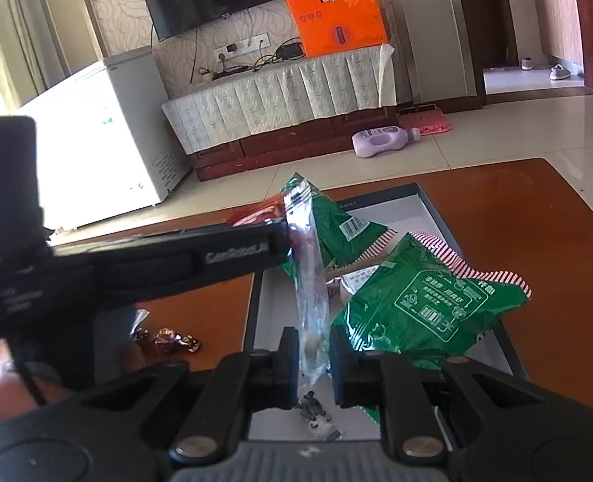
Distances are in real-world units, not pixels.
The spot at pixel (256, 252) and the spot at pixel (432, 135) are 1.84 meters apart.
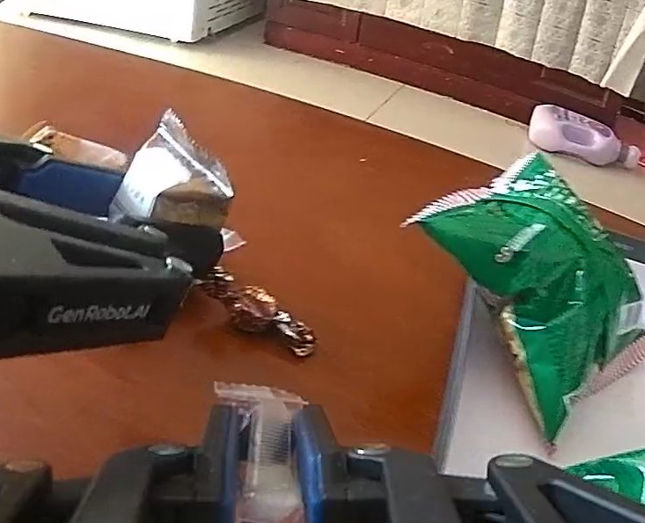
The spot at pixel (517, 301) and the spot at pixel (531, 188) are 0.06 meters apart.
